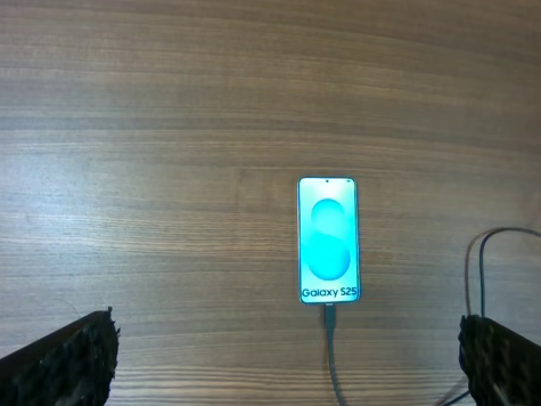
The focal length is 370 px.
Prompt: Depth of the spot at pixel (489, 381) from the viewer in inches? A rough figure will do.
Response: Roughly 3 inches.

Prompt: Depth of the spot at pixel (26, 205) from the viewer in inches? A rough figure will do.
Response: Roughly 16 inches.

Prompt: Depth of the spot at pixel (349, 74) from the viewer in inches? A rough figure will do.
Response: Roughly 18 inches.

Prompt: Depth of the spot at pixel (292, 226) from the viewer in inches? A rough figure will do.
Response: Roughly 17 inches.

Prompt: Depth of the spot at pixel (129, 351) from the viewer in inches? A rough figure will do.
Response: Roughly 16 inches.

